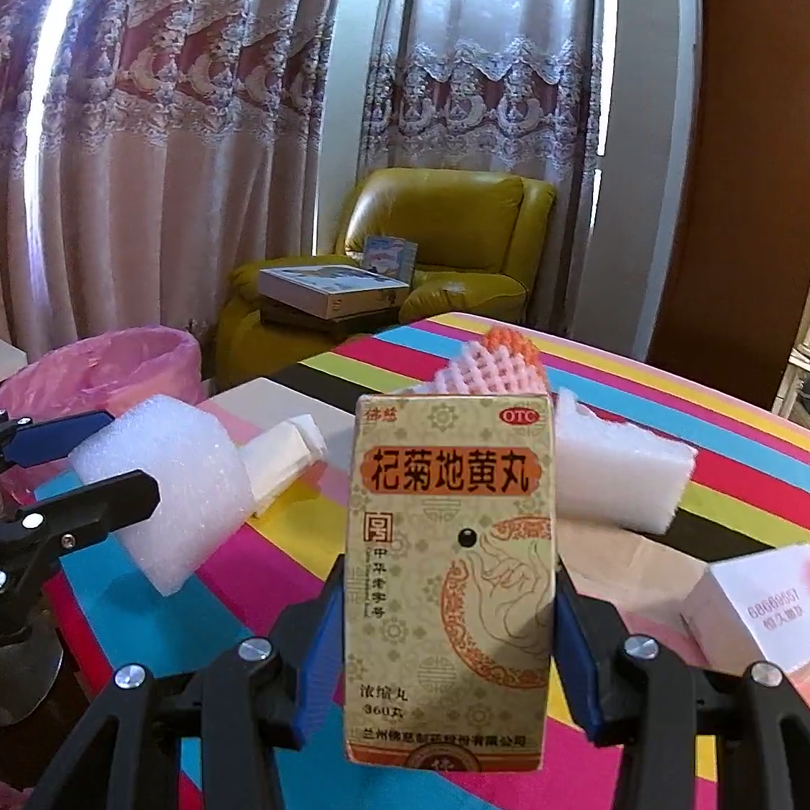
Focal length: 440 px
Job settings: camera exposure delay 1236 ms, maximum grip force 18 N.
- Quick check: how far is the upright yellow medicine box located at [451, 580] from the bin located at [100, 372]? Roughly is fine.
- approximately 21 inches
- Can I get the width of the upright yellow medicine box located at [451, 580]? Roughly is fine.
- approximately 2 inches
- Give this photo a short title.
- Medicine box between gripper jaws
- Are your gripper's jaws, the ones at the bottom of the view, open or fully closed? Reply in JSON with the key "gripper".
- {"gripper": "open"}
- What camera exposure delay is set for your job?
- The camera exposure delay is set to 1236 ms.
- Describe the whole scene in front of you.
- A beige box with Chinese writing stands upright between two gripper jaws, over a table with a brightly striped cover. Pieces of white foam, foam netting and a white box are also on the table, and another black gripper holds a piece of foam at the left. Behind the table are a yellow-green armchair with boxes on it, a bin with a pink liner and patterned curtains.
